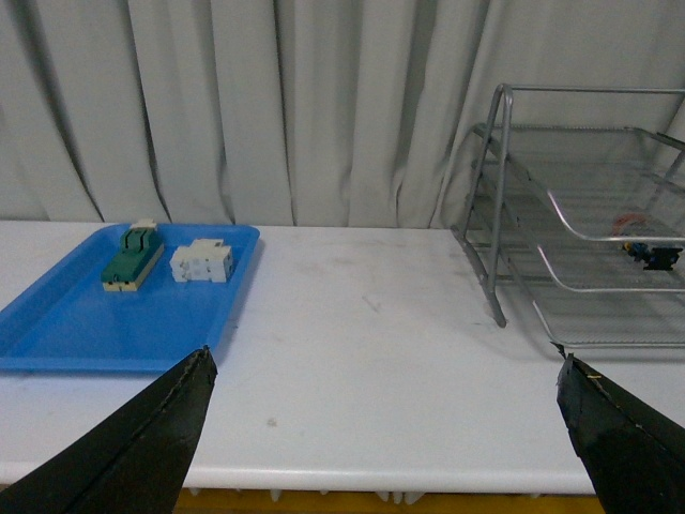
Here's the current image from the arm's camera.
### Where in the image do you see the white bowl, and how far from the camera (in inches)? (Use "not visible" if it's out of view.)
not visible

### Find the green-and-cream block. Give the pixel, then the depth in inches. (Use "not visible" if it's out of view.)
[134, 258], 23.3 inches

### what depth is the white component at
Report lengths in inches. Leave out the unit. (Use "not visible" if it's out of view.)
22.9

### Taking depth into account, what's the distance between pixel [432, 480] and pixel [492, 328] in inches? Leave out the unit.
9.0

